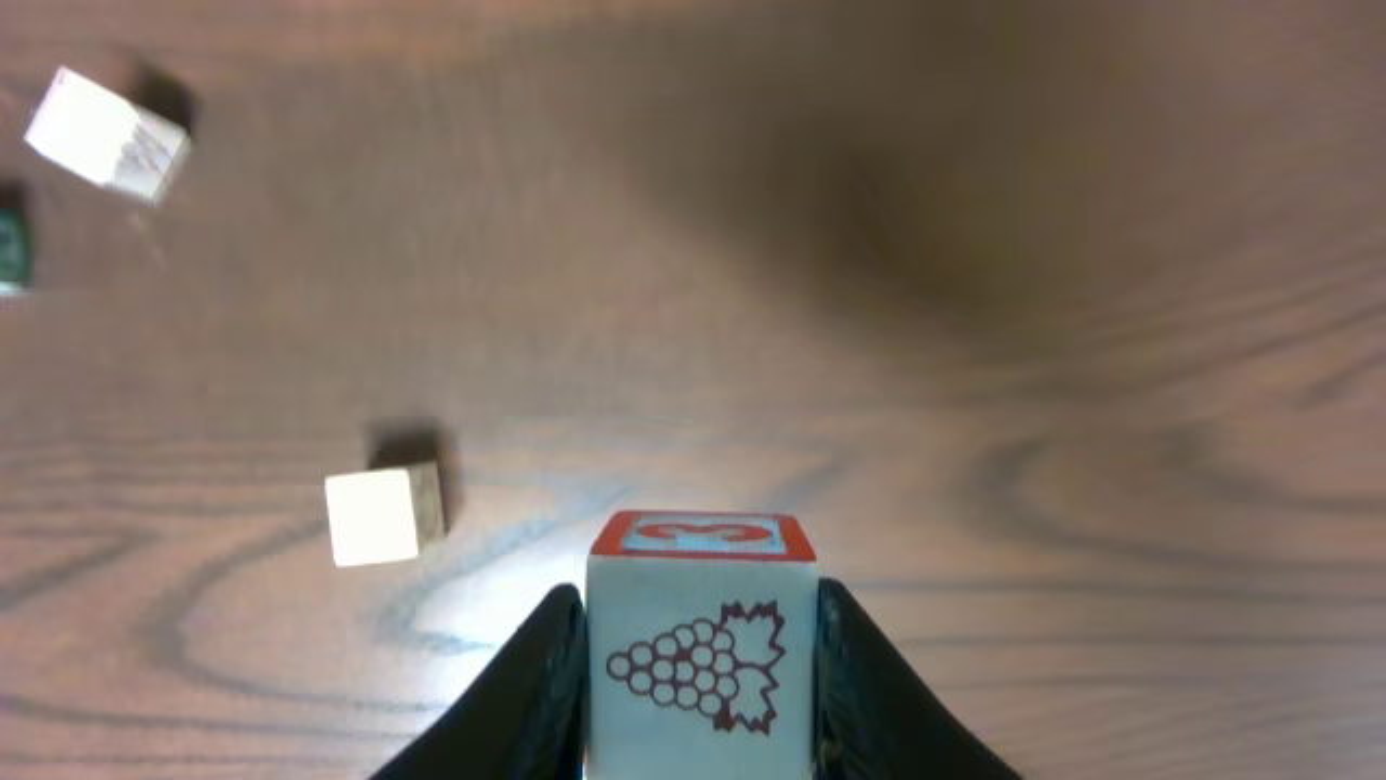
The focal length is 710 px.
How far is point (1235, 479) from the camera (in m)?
0.263
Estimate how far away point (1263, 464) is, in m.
0.262
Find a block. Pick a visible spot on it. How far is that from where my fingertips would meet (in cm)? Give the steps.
Where the fingertips would meet: at (685, 644), depth ≈ 9.5 cm
Block: at (700, 577), depth ≈ 8.5 cm
Forward = object depth − fingertip depth = 8.5 − 9.5 = -1.0 cm
Right of the fingertips ≈ 0.2 cm
Down from the fingertips ≈ -1.2 cm
Distance = √(forward² + right² + down²) = √((-1.0)² + 0.2² + (-1.2)²) = 1.6 cm
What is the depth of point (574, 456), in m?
0.273
